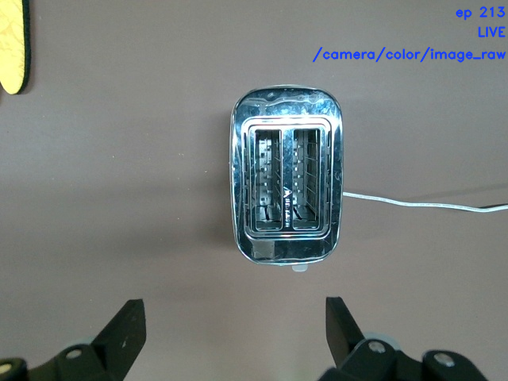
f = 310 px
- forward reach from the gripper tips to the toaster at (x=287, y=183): 265 mm
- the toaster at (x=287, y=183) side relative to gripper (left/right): Right
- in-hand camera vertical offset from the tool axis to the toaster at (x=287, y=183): Up: 40 mm
